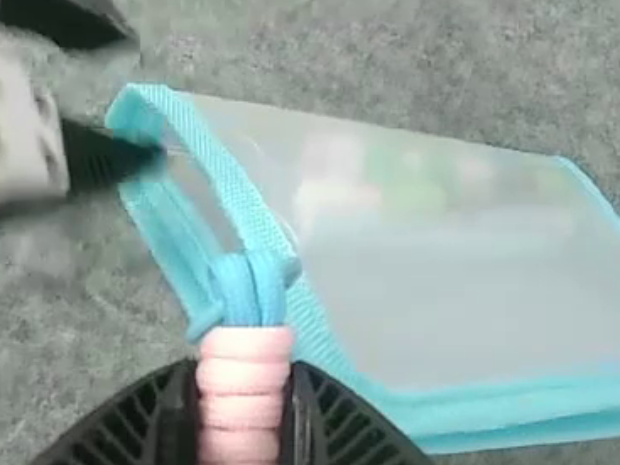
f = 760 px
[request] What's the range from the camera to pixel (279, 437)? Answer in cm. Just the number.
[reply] 12.9
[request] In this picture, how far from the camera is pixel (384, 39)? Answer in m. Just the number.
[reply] 0.353
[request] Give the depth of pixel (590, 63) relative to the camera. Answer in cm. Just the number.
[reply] 37.4
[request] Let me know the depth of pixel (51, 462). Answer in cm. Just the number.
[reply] 10.0
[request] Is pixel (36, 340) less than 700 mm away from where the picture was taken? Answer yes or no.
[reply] yes
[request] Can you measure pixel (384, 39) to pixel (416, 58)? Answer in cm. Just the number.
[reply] 1.7
